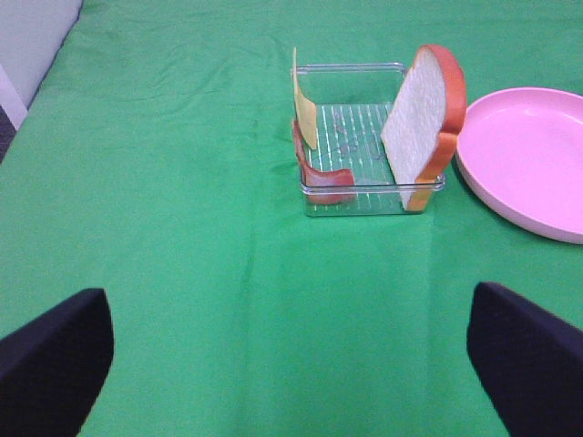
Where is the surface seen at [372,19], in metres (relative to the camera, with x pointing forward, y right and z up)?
(0.687, 0.125, 0.272)

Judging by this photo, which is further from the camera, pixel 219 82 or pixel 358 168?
pixel 219 82

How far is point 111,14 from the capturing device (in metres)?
0.687

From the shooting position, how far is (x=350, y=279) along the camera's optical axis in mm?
404

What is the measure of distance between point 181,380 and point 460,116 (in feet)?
0.992

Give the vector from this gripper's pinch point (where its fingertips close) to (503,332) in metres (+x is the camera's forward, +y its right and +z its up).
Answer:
(-0.016, 0.049, 0.001)

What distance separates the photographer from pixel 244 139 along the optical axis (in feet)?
1.693

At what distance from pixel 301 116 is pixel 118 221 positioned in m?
0.217

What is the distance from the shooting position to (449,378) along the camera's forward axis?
1.148ft

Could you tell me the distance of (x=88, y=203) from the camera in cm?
45.6

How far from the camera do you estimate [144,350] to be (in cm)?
36.2

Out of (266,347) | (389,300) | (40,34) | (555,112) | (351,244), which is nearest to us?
(266,347)

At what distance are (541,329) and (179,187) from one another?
1.362ft

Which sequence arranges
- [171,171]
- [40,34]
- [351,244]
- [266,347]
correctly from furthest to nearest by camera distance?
[40,34] > [171,171] > [351,244] > [266,347]

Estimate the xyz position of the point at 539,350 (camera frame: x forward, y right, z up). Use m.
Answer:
(0.092, 0.051, -0.031)

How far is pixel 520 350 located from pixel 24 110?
594 mm

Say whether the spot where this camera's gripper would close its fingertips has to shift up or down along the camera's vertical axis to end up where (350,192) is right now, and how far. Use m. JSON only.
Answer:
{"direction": "up", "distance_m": 0.037}

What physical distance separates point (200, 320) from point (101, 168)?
21.4cm

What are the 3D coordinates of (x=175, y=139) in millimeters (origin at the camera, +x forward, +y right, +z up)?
(515, -131, 67)

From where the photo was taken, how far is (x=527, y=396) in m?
0.096

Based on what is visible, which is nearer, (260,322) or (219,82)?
(260,322)

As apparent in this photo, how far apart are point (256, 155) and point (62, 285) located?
0.229m

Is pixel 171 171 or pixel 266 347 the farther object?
pixel 171 171

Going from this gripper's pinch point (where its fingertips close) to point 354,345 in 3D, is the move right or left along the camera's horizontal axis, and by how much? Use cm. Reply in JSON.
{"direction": "right", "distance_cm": 5.3}

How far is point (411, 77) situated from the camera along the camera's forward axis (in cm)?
43.7

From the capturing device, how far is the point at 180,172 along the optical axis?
484 mm

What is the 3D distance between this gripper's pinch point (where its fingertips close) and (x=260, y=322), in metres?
0.268
